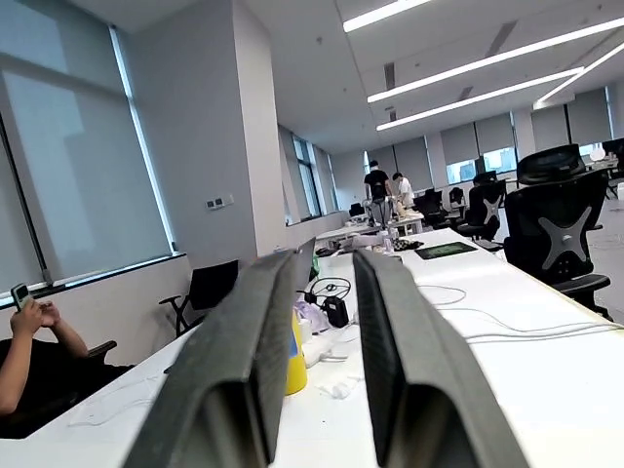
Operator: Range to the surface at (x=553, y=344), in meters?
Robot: 0.518 meters
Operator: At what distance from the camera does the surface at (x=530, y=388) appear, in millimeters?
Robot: 429 millimeters
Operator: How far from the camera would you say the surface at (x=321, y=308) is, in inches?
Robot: 33.5 inches
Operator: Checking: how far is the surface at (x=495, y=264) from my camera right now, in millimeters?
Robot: 1044 millimeters
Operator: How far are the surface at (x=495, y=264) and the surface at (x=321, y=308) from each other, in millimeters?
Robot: 656 millimeters
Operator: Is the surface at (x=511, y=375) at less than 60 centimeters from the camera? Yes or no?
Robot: yes
